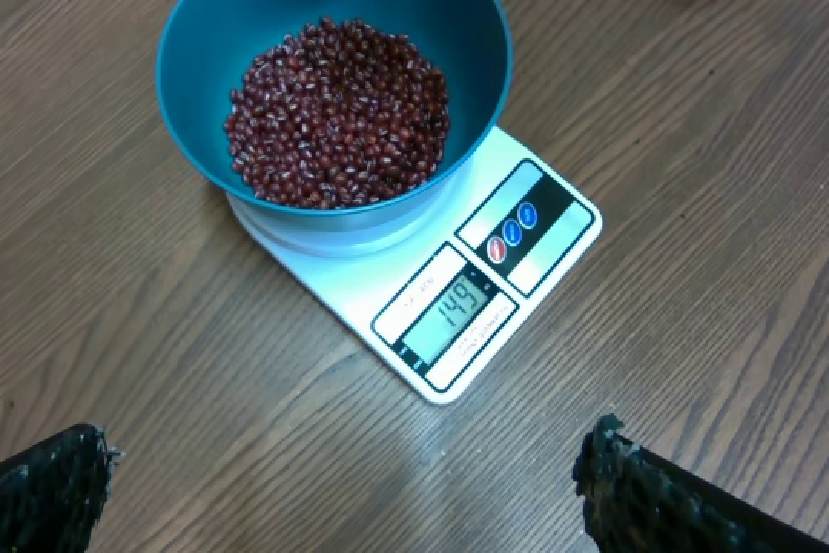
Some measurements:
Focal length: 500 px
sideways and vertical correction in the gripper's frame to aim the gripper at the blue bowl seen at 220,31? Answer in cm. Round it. 7 centimeters to the left; 7 centimeters up
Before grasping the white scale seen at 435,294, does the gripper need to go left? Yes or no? no
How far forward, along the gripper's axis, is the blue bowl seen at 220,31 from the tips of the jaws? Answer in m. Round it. approximately 0.23 meters
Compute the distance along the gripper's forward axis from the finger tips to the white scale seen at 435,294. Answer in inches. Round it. approximately 7 inches
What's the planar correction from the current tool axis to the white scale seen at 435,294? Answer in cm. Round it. 5 centimeters to the right; 6 centimeters down
